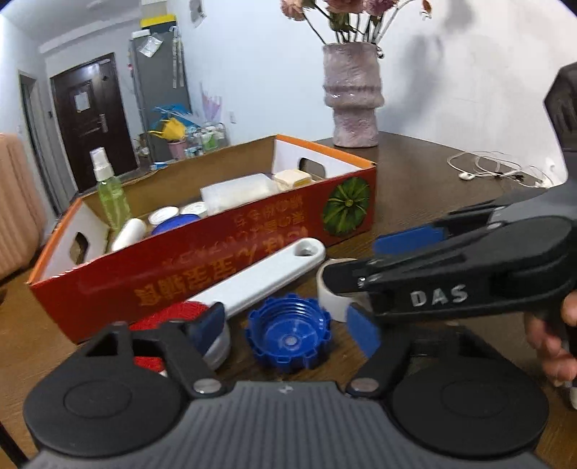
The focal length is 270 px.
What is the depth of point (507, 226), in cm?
8.4
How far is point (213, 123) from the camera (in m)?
2.073
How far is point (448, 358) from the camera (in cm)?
6.1
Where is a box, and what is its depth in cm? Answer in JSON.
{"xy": [89, 289], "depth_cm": 15.9}
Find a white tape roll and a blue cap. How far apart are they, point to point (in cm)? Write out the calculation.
White tape roll: at (335, 303), depth ≈ 17.4 cm
Blue cap: at (289, 331), depth ≈ 17.1 cm
Offset across the image ≈ 3.6 cm
Depth offset = 17.4 − 17.1 = 0.3 cm
Straight-line distance = √(offset across the image² + depth offset²) = √(3.6² + 0.3²) = 3.6 cm
